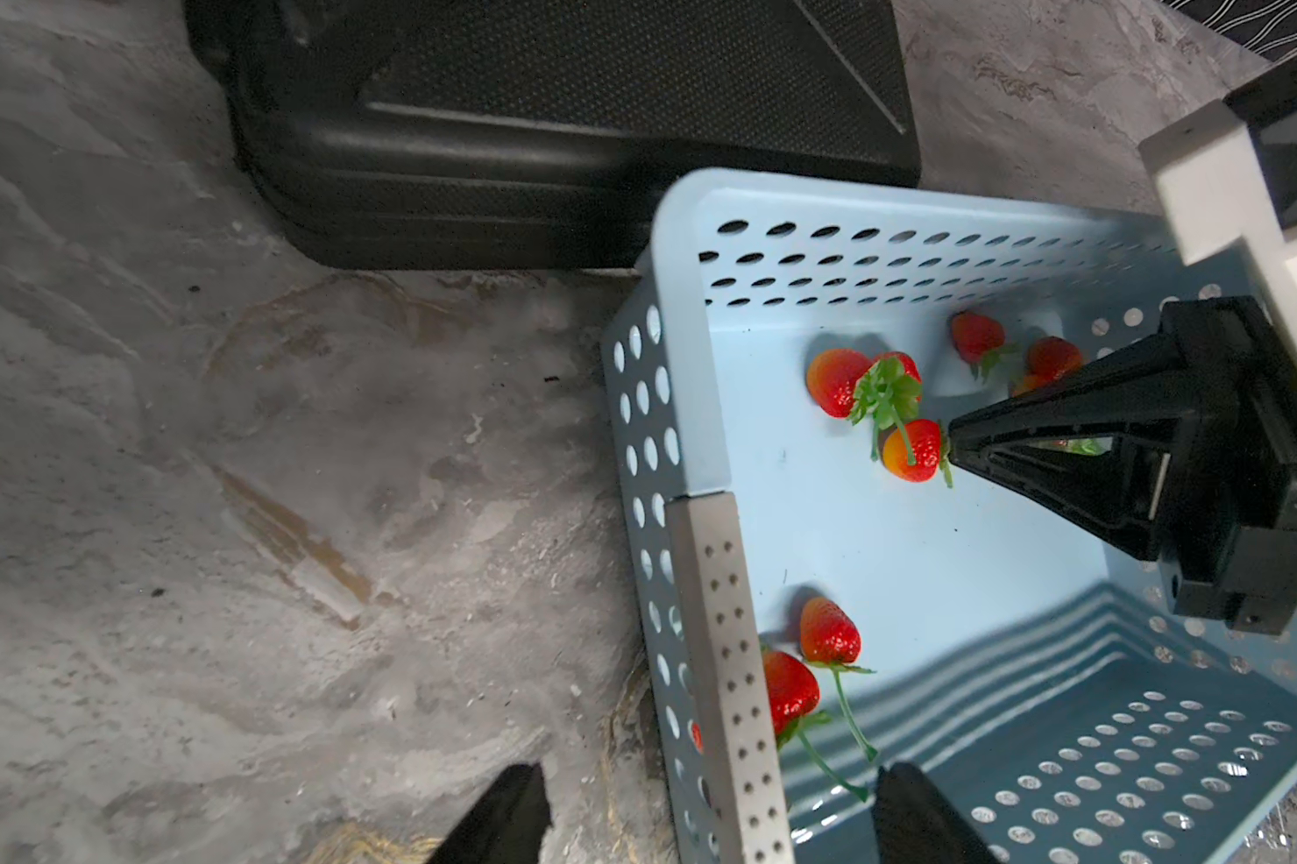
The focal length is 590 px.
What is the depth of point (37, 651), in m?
0.13
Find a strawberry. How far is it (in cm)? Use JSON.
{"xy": [924, 432], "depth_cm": 25.2}
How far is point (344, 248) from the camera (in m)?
0.15
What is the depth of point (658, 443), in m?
0.16
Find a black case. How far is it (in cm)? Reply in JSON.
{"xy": [469, 121], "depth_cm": 12.4}
